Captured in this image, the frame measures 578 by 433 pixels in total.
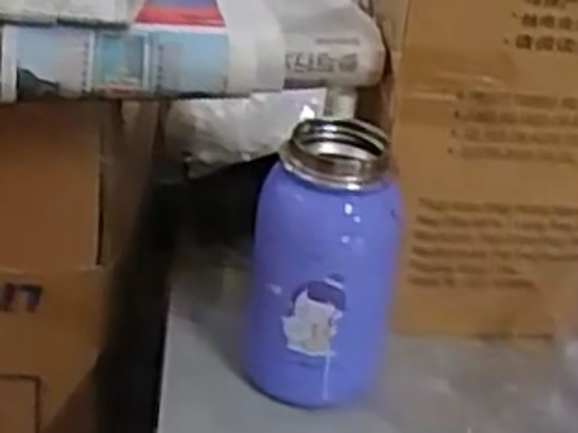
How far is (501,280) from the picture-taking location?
669mm

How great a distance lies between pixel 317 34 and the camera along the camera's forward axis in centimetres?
61.8

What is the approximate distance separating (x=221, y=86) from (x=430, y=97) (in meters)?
0.115

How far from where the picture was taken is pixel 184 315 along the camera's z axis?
0.677 meters

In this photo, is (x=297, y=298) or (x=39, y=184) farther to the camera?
(x=39, y=184)

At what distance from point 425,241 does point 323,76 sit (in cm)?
11.5

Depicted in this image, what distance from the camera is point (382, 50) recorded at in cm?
61.2

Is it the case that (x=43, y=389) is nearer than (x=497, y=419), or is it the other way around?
(x=497, y=419)

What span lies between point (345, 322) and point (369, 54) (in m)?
0.150

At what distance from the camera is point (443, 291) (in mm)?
667

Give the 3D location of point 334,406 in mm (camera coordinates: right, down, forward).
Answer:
(25, 102, 604)

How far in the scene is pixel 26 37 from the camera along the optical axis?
564 mm

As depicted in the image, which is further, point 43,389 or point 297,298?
point 43,389

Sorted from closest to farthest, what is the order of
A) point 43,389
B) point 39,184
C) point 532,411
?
point 532,411 < point 39,184 < point 43,389

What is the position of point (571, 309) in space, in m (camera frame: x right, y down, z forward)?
(0.174, 0.058, 0.686)

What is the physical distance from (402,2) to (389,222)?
0.130 m

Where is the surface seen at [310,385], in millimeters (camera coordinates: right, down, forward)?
(11, 90, 593)

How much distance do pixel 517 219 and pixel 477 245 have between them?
28mm

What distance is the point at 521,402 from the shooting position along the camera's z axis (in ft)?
2.077

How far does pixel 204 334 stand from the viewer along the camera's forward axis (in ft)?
2.164

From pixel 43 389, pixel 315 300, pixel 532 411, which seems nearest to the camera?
pixel 315 300

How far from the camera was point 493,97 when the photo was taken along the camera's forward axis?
0.611 metres

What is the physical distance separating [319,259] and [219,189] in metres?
0.245
